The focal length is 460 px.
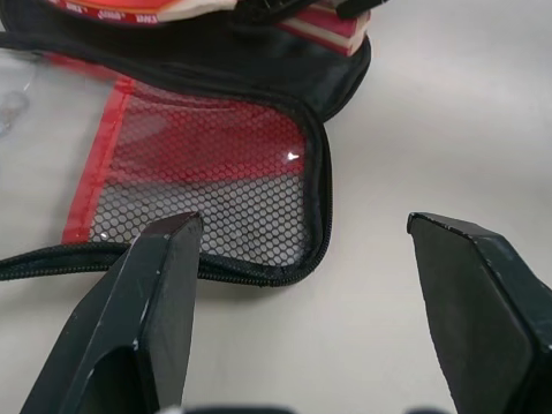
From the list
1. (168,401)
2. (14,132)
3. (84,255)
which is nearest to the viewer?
(168,401)

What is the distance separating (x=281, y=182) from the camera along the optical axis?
223 mm

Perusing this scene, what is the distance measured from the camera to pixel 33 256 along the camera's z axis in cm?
16.6

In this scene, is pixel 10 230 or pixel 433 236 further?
pixel 10 230

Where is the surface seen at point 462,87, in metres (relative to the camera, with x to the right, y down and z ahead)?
(0.117, -0.075, 0.282)

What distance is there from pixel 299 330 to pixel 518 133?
0.578ft

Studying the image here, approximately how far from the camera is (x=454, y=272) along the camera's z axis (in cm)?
8.2

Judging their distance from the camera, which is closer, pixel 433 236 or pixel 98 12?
pixel 433 236

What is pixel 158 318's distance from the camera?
0.065 m

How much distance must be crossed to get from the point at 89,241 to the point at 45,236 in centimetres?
4.5

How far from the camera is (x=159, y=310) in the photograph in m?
0.066

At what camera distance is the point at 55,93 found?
0.851 feet

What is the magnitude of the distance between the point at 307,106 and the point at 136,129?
0.291 feet

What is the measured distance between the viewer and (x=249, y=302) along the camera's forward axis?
0.638ft

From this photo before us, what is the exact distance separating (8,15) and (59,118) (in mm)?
103

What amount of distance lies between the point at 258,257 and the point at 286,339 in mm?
35

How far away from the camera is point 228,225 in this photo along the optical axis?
0.204 m

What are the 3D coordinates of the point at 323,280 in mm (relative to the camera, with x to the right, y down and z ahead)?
(21, 32, 202)

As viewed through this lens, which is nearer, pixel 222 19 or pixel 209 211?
pixel 209 211

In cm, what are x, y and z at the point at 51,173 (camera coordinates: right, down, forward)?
(-11.5, -1.7, 23.0)

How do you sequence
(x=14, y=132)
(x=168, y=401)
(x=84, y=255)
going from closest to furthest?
(x=168, y=401) < (x=84, y=255) < (x=14, y=132)

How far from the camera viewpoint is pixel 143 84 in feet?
0.791

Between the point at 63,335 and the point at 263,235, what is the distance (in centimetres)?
14.4
